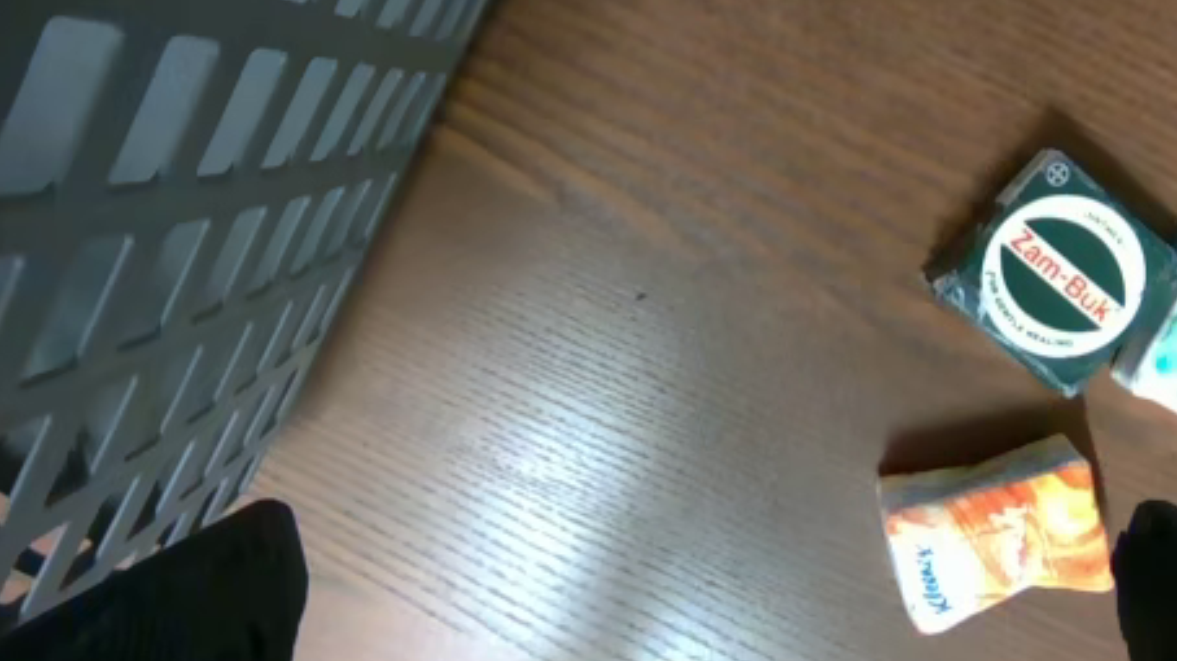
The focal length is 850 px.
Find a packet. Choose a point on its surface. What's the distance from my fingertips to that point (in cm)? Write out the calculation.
Where the fingertips would meet: pixel (692, 554), depth: about 9.5 cm
Packet: pixel (991, 524), depth: about 28.9 cm
Ahead = object depth - fingertip depth = 28.9 - 9.5 = 19.4 cm
Right of the fingertips: about 10.1 cm
Down from the fingertips: about 5.9 cm
Distance = sqrt(ahead^2 + right^2 + down^2) = sqrt(19.4^2 + 10.1^2 + 5.9^2) = 22.7 cm
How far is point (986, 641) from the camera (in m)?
0.329
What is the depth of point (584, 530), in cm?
33.6
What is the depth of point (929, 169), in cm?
31.1
